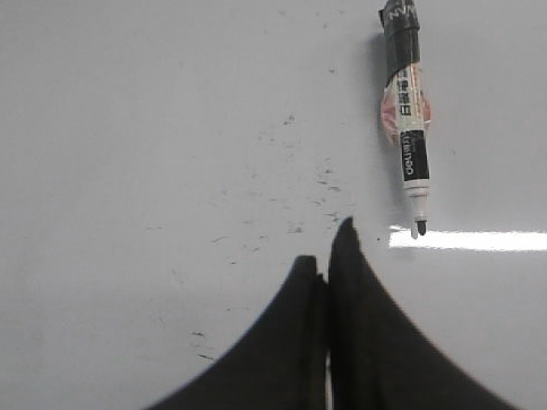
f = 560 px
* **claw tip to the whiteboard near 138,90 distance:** 0.275 metres
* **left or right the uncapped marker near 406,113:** right
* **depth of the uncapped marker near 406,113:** 0.315 metres
